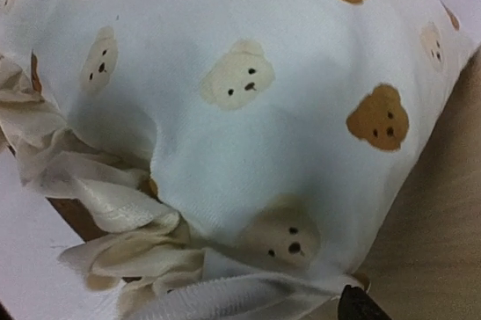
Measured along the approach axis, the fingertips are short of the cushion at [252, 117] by 7.1 cm.
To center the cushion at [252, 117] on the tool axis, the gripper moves 0.5 cm left and 4.1 cm up.
